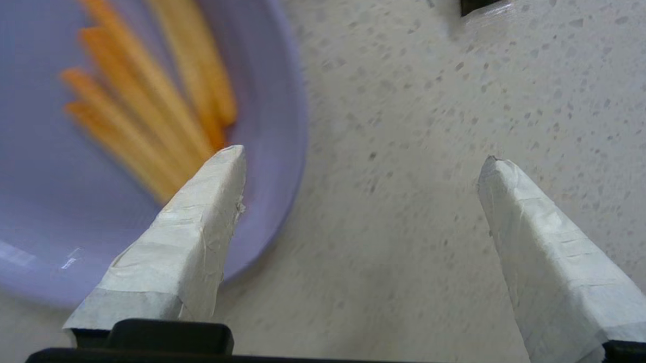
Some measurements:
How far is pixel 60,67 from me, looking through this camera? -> About 14.9 centimetres from the camera.
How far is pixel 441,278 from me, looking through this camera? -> About 20.3 centimetres from the camera.
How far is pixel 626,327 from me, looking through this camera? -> About 6.9 centimetres from the camera.
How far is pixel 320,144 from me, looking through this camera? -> About 16.8 centimetres from the camera.
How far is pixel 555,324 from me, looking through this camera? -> About 8.2 centimetres from the camera.
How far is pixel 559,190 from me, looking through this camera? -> About 17.2 centimetres from the camera.
